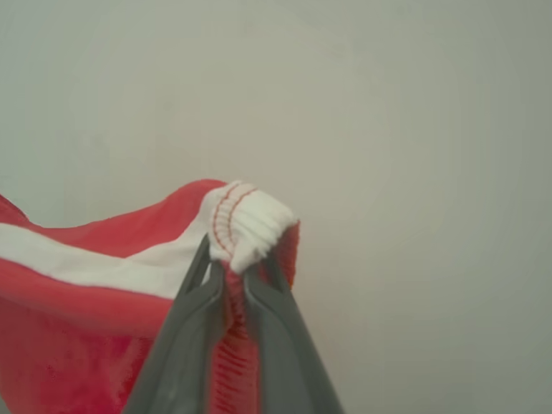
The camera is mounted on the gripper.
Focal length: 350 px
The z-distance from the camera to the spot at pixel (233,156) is 0.356 m.
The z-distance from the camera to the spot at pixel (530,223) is 0.273 m.
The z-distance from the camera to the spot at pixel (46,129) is 0.456 m.
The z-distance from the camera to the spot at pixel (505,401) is 0.304 m.
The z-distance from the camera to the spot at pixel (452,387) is 0.318 m.
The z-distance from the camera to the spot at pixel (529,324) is 0.286 m.
